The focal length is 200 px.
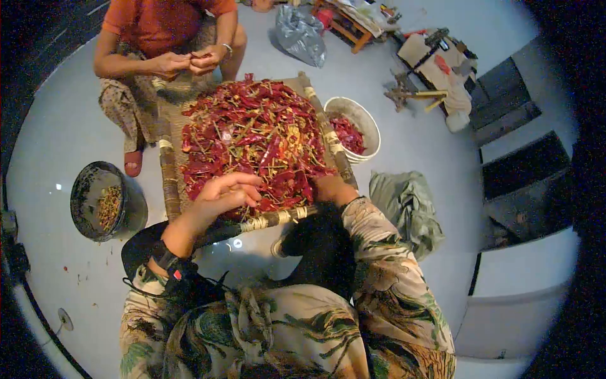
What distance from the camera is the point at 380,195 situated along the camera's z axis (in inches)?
40.27

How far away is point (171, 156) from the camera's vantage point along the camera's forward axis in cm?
43.9

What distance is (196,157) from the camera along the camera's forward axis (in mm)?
485

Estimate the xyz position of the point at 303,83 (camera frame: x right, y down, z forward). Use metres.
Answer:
(0.055, -0.447, 0.750)

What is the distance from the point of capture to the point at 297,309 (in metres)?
0.23

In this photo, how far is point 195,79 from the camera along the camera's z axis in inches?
22.09

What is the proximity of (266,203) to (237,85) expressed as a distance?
431mm

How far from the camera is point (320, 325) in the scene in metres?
0.20

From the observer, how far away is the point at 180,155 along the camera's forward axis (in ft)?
1.58

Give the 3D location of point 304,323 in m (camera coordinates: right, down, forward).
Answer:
(0.018, 0.173, 0.204)

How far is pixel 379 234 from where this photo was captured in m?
0.35

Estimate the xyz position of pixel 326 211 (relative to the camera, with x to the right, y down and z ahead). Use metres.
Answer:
(0.098, 0.064, 0.513)

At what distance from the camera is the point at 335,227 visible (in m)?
0.48
